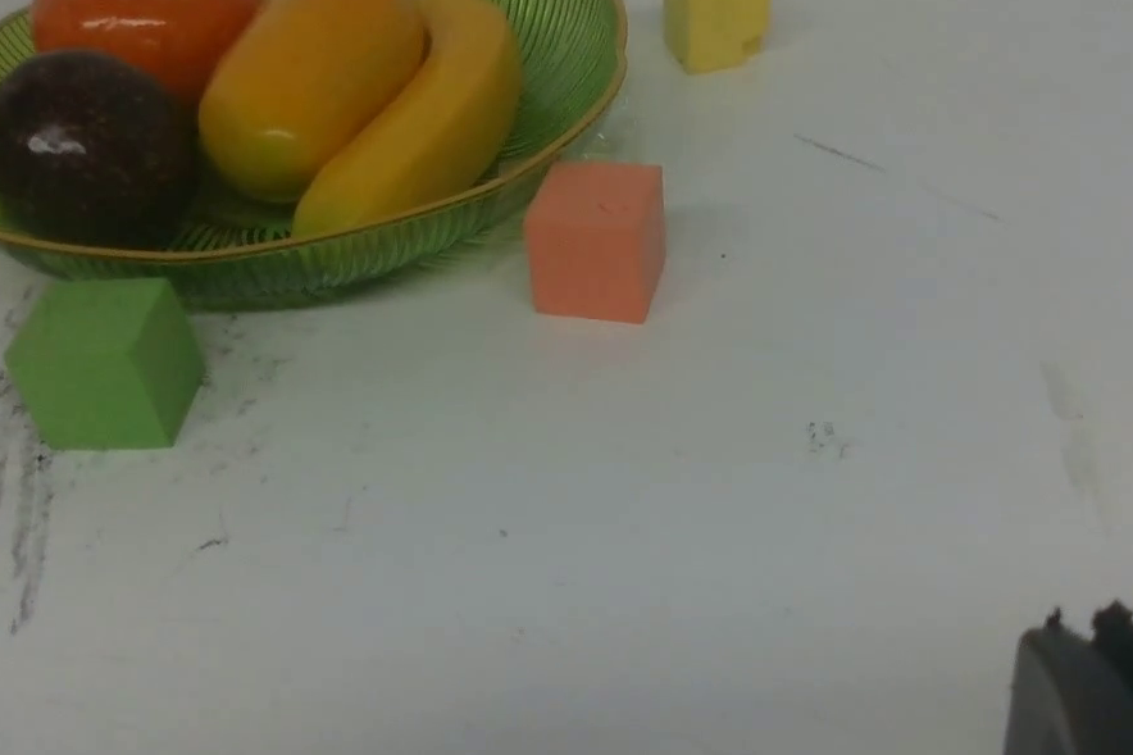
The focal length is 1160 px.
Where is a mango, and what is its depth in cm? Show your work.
Pixel: (321, 60)
Endpoints: (252, 23), (362, 127)
Apparent span = √((362 − 252)² + (127 − 23)²) = 151 px
Physical span ≈ 5.2 cm
Distance = focal length × physical span ÷ apparent span = 1160 × 5.2 ÷ 151 = 39.9 cm
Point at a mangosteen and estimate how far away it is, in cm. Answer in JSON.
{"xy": [87, 140], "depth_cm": 35.0}
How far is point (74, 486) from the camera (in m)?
0.32
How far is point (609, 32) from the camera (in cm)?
41.8
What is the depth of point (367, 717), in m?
0.26
